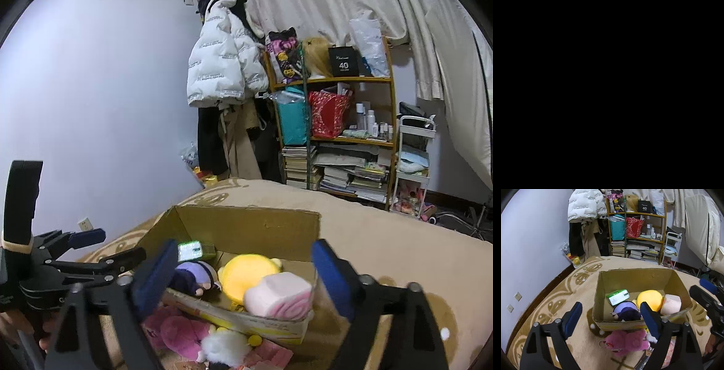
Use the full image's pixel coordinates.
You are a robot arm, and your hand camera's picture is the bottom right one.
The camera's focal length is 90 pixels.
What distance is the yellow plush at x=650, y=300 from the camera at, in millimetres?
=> approx. 236 millimetres
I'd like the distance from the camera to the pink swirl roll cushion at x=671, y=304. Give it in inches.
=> approx. 6.8 inches
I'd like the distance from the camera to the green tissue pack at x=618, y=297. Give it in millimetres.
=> approx. 224 millimetres
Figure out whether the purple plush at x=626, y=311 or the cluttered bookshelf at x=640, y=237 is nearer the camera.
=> the purple plush
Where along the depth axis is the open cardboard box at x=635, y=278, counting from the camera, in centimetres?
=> approx. 26.3 centimetres
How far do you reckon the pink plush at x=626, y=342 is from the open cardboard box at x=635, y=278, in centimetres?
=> approx. 18.8 centimetres
